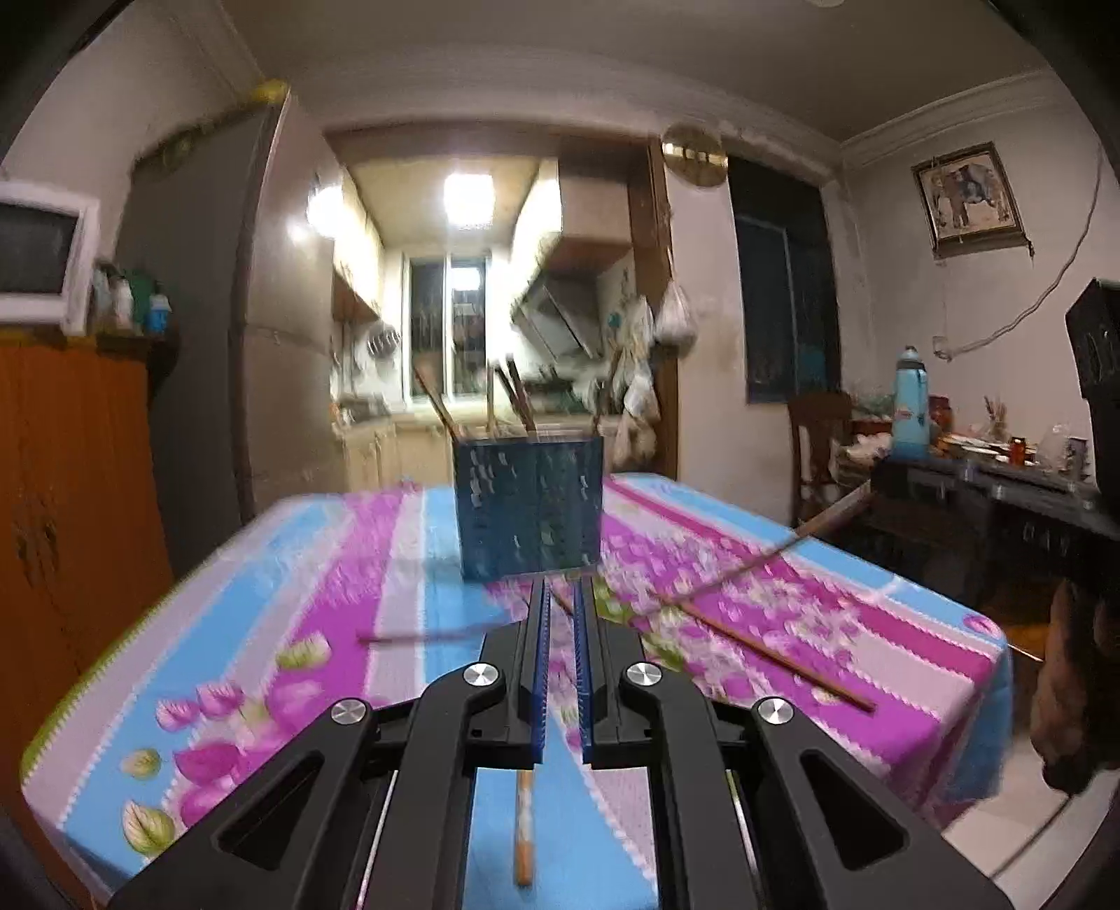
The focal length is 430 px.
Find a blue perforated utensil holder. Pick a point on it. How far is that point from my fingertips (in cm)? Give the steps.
Where the fingertips would meet: pixel (557, 589), depth ≈ 13.1 cm
Blue perforated utensil holder: pixel (526, 497), depth ≈ 39.8 cm
Forward = object depth - fingertip depth = 39.8 - 13.1 = 26.7 cm
Right of the fingertips ≈ -2.9 cm
Down from the fingertips ≈ -1.6 cm
Straight-line distance = sqrt(forward^2 + right^2 + down^2) = sqrt(26.7^2 + (-2.9)^2 + (-1.6)^2) = 26.9 cm
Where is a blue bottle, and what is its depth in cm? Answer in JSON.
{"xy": [911, 383], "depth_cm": 97.5}
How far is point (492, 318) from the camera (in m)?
3.669
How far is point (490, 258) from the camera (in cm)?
354.0
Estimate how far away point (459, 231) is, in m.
3.072
